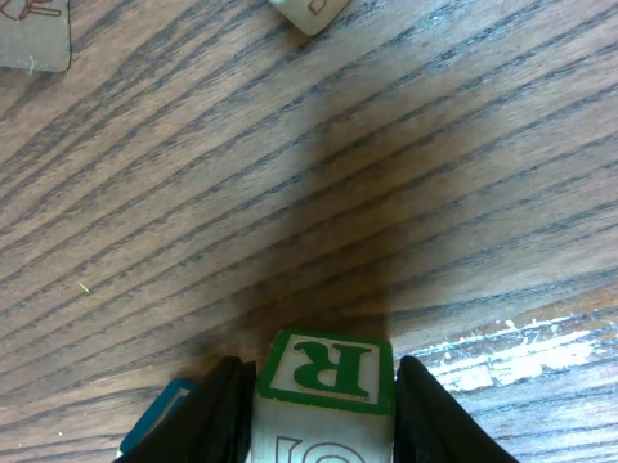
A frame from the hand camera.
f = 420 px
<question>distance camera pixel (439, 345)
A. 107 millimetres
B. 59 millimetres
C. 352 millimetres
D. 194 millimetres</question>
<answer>A</answer>
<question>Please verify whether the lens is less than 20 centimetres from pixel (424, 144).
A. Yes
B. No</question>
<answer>A</answer>
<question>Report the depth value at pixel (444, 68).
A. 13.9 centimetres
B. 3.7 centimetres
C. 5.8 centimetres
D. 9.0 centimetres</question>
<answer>D</answer>
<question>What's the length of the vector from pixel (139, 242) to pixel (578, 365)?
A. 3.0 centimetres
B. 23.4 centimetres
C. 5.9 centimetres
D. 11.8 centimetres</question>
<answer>D</answer>
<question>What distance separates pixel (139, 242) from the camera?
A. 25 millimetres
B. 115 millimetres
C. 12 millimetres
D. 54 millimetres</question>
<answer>B</answer>
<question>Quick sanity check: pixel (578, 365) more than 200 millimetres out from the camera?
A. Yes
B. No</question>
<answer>B</answer>
